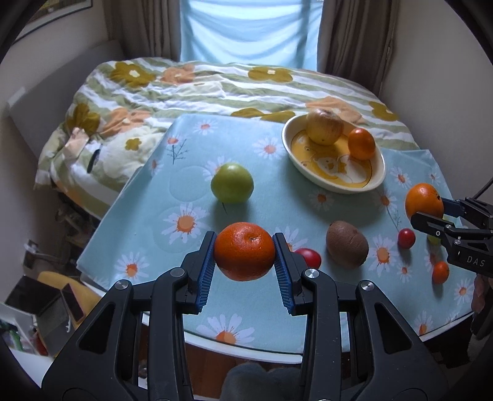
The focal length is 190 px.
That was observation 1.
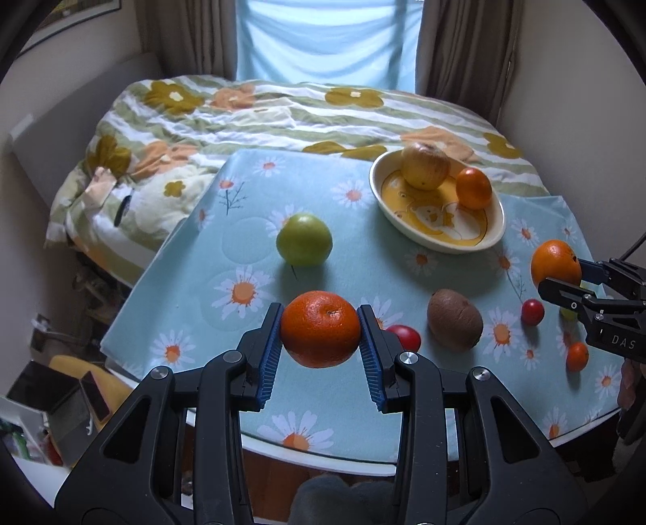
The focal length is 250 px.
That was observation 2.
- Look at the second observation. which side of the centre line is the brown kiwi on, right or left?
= right
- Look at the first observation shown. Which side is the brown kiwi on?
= right
